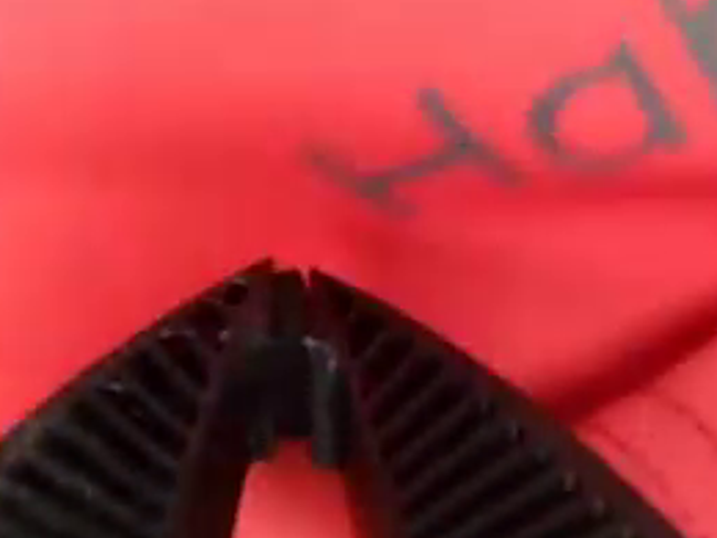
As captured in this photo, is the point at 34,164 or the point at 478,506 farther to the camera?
the point at 34,164

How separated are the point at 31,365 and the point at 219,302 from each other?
0.110 feet

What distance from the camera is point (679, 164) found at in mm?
135

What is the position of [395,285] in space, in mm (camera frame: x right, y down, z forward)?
(4, 2, 146)

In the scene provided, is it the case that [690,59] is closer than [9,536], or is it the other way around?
[9,536]

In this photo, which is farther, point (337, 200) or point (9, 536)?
point (337, 200)

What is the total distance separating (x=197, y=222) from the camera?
141mm

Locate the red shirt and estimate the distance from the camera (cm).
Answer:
(70, 45), 12.7 cm

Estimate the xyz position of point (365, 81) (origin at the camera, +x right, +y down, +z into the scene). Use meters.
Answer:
(0.001, -0.020, 0.130)

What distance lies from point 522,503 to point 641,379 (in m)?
0.054

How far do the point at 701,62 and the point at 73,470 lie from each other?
0.242 feet

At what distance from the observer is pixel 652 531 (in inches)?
3.78

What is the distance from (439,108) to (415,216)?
1.5 centimetres

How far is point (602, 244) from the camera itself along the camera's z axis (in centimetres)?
14.2

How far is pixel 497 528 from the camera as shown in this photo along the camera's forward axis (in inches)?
3.83

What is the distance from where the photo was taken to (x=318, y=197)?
14.0 cm

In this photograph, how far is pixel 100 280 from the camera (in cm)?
14.4

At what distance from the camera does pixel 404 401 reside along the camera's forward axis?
0.373ft
